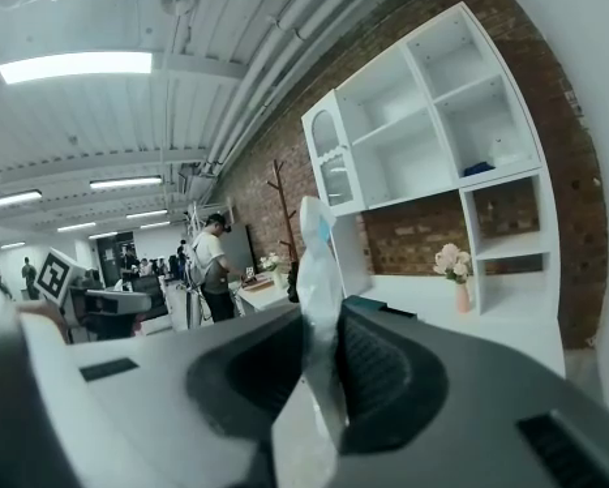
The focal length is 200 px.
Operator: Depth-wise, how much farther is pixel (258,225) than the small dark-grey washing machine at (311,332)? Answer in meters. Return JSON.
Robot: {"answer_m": null}
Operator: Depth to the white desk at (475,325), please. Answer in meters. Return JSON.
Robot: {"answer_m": 0.56}
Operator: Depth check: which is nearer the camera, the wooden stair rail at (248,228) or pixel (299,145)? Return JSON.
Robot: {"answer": null}
